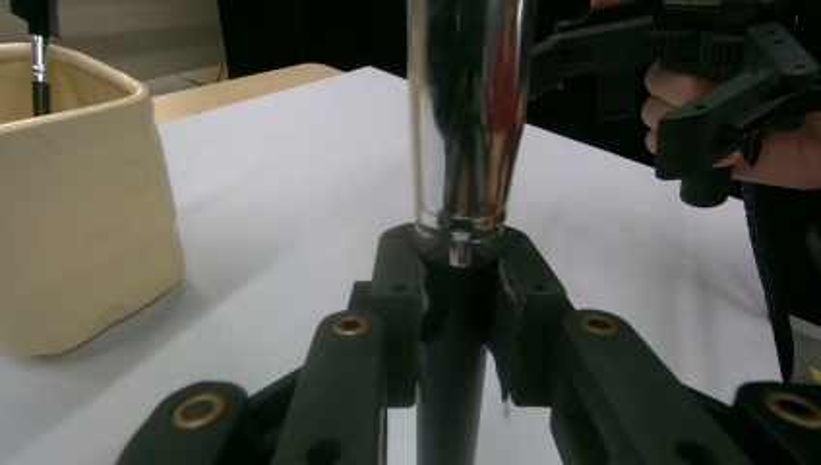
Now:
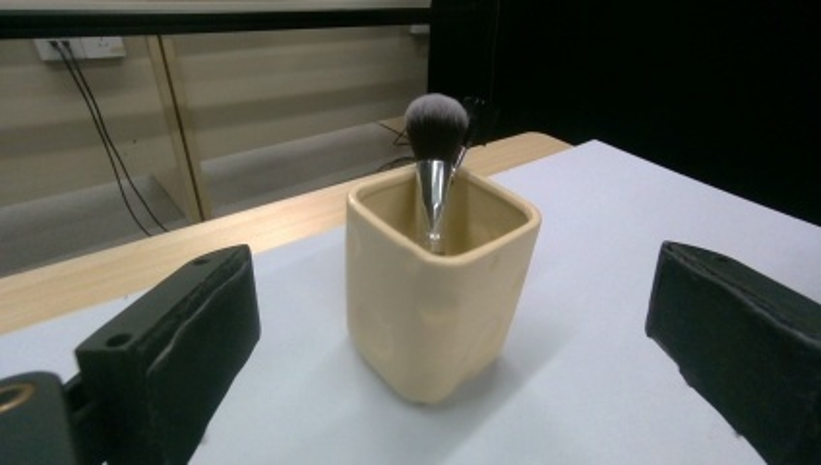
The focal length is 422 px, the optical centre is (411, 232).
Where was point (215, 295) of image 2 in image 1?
on the gripper
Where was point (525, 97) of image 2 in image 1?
[333, 39]
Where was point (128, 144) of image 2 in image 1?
out of view
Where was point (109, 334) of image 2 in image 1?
on the gripper
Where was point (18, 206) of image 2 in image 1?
out of view
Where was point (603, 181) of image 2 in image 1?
[366, 101]
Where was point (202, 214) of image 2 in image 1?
out of view
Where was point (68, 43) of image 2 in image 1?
out of view
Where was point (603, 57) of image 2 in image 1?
out of view
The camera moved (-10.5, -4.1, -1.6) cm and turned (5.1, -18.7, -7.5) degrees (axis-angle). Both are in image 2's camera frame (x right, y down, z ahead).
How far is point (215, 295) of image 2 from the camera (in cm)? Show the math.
Match in image 1: it moves with the camera, so can't triangulate
Depth ≈ 7.6 cm
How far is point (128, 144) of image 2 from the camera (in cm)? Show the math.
Match in image 1: out of view, so can't triangulate
Depth ≈ 117.6 cm
